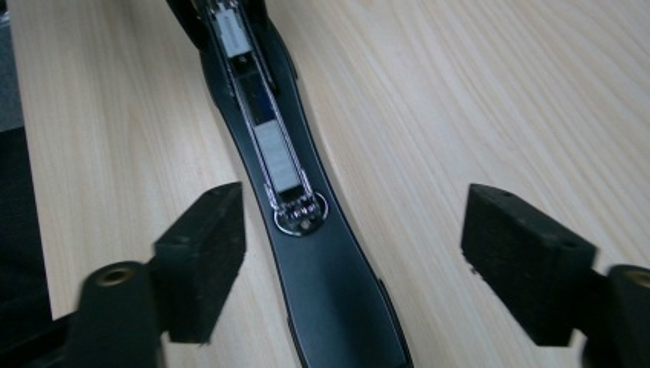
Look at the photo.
is the camera less than 30 centimetres away from point (517, 135)
[A] Yes [B] No
[A] Yes
How far from the camera would you say point (371, 158) is?
[A] 19.4 centimetres [B] 38.1 centimetres
[A] 19.4 centimetres
Which is further into the scene, point (393, 164) or point (301, 192)?
[A] point (301, 192) [B] point (393, 164)
[B] point (393, 164)
Say how far point (301, 192) is from point (544, 305).
[A] 10.4 centimetres [B] 17.2 centimetres
[A] 10.4 centimetres
Work out which of point (92, 282) and point (580, 141) is closer to the camera.
[A] point (92, 282) [B] point (580, 141)
[A] point (92, 282)
Is distance camera to point (544, 305) smaller than 5 centimetres?
[A] No [B] Yes
[A] No
